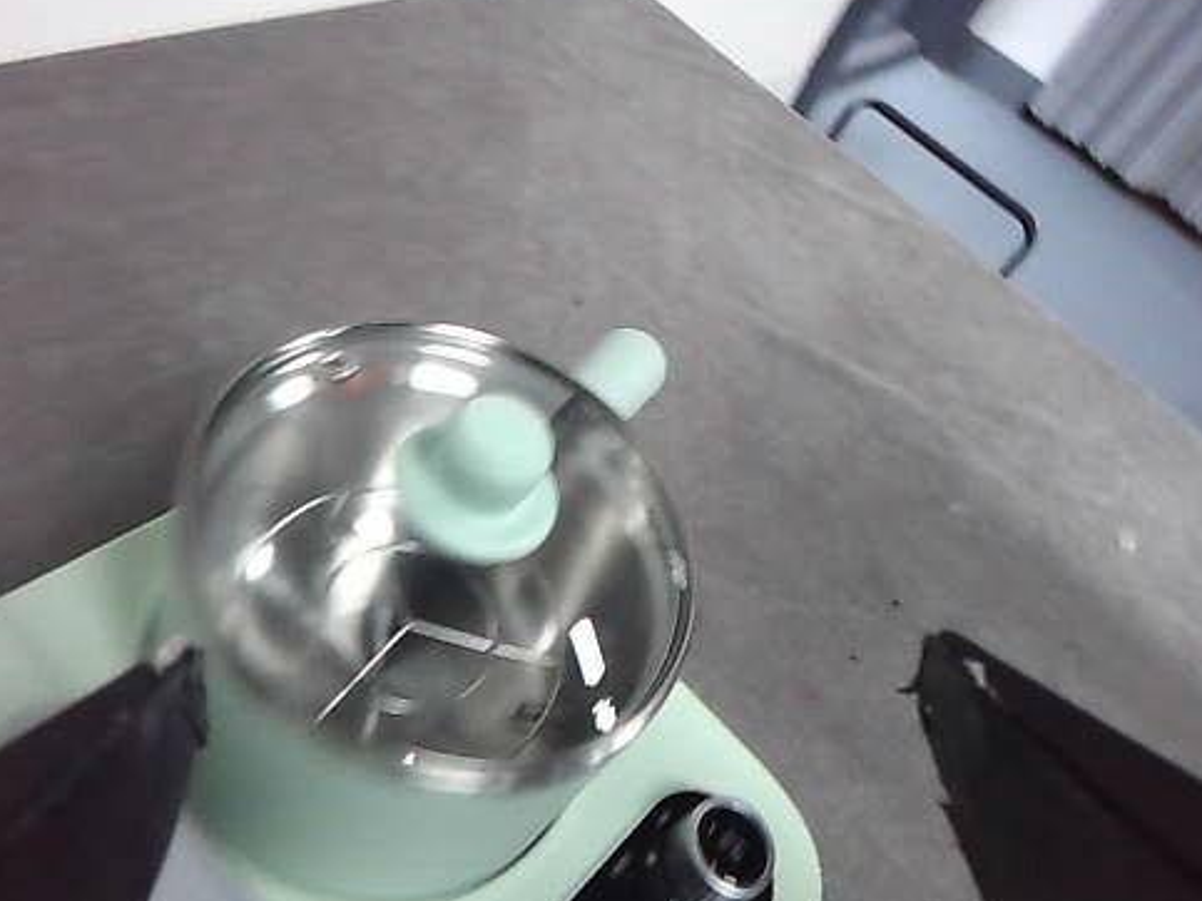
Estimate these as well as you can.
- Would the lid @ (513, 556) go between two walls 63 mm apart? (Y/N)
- N
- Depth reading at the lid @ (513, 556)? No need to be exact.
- roughly 334 mm
